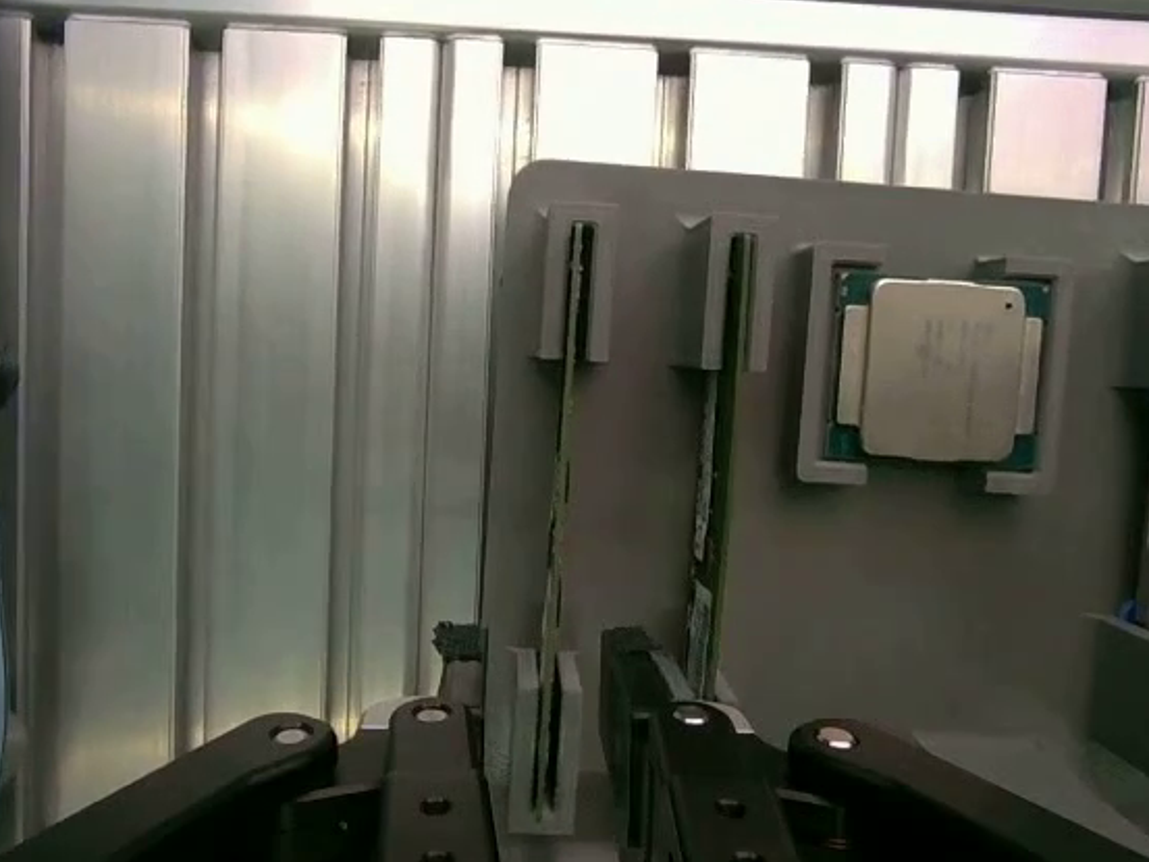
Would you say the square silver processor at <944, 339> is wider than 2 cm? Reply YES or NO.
YES

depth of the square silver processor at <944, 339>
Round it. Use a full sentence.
Looking through the camera, the square silver processor at <944, 339> is about 0.19 m away.

